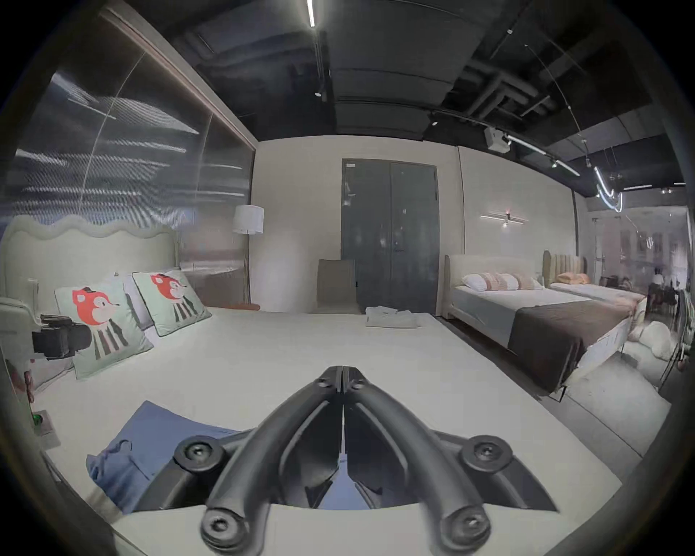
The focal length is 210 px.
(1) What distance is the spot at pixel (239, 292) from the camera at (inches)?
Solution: 101 in
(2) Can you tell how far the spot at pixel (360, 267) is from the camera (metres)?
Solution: 2.87 m
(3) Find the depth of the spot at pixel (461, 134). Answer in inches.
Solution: 104 in
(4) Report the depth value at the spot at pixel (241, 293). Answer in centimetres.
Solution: 262 cm
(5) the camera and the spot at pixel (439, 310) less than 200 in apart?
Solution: yes
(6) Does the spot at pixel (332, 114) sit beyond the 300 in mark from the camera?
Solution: no
